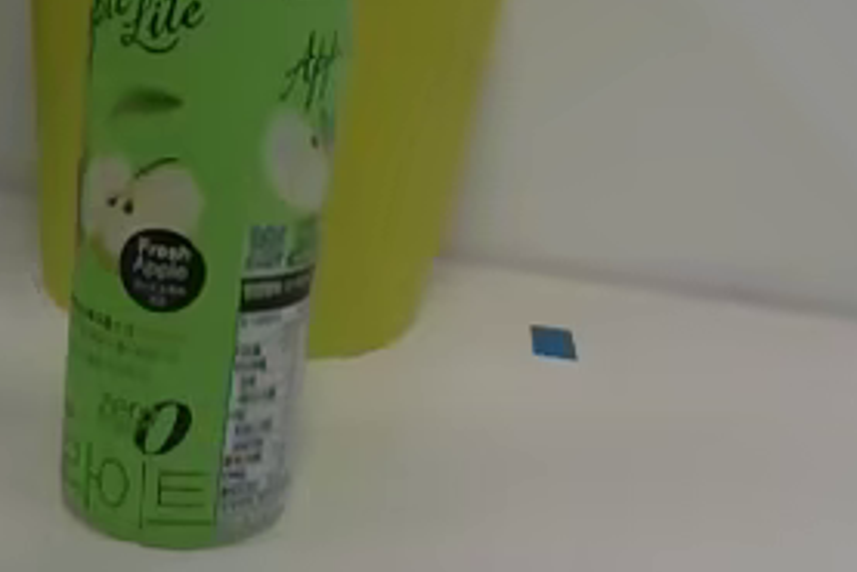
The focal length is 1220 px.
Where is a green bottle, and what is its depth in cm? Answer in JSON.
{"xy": [218, 69], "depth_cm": 27.9}
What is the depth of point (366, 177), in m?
0.450
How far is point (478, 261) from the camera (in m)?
0.636
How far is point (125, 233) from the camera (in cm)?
29.5
